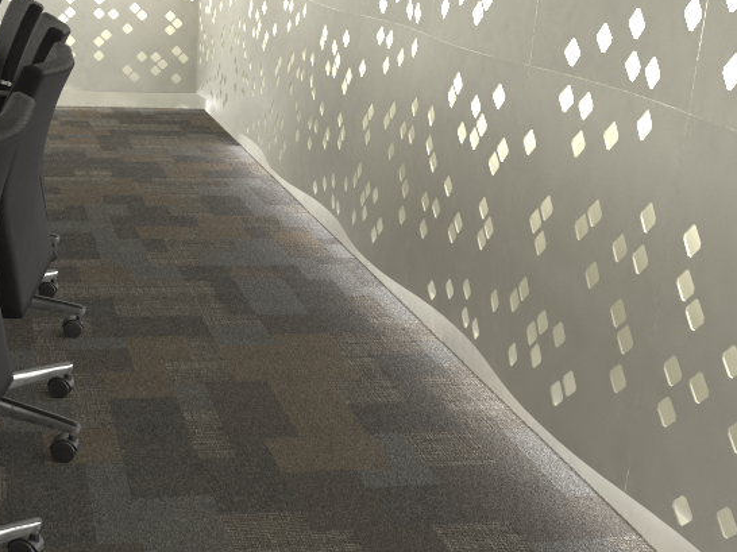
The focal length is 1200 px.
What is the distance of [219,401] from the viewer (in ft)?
8.55

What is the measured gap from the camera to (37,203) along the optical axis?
2.23 meters

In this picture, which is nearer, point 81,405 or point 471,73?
point 81,405

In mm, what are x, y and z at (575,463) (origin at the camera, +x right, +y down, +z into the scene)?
(411, 375, 2417)

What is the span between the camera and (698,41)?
74.4 inches

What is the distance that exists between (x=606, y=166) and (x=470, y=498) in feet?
2.15

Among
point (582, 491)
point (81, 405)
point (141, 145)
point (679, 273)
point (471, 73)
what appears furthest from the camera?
point (141, 145)

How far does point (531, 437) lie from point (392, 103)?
3.76 ft

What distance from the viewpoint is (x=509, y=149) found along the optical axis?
2546 millimetres

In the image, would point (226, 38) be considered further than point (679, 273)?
Yes

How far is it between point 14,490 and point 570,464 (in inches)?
43.2

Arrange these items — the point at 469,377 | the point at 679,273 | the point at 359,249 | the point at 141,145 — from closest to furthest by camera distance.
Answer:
1. the point at 679,273
2. the point at 469,377
3. the point at 359,249
4. the point at 141,145

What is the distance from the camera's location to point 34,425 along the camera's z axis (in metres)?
2.39

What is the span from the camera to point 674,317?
195 centimetres

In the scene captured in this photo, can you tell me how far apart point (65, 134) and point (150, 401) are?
3309 millimetres

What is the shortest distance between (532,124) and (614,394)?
618mm

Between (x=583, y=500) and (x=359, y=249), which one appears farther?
(x=359, y=249)

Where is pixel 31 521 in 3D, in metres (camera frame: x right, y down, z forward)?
(-0.54, 0.39, 1.85)

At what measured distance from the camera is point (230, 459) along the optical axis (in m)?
2.32

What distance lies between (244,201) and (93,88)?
2.15 metres

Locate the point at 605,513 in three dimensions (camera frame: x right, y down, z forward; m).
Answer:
(0.44, 0.44, 2.24)

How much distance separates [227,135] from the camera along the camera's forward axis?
5.86 meters

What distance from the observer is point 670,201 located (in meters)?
1.96
